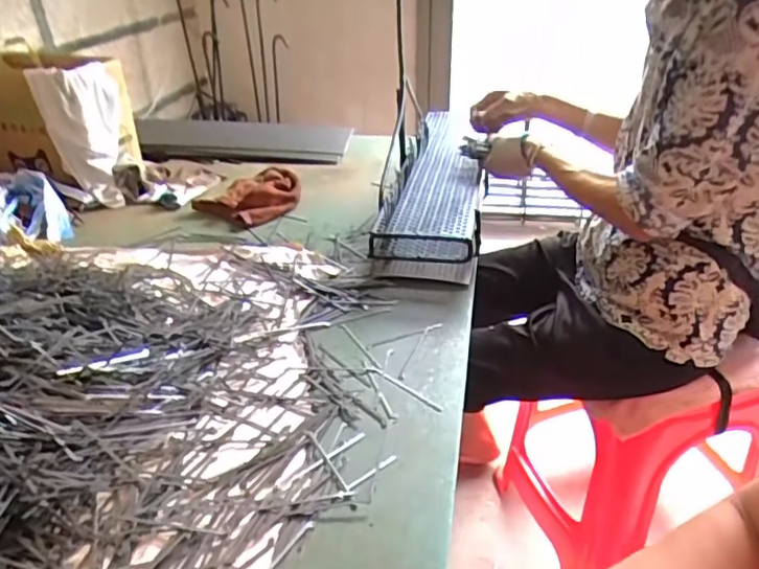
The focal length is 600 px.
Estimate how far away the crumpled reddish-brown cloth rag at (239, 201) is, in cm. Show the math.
Endpoints: (196, 210), (295, 173)
True span: about 19.9 cm
Apparent span = sqrt((295 - 196)^2 + (210 - 173)^2) = 106 px
Distance from the camera = focal length * true span / apparent span = 600 * 19.9 / 106 = 112.6 cm
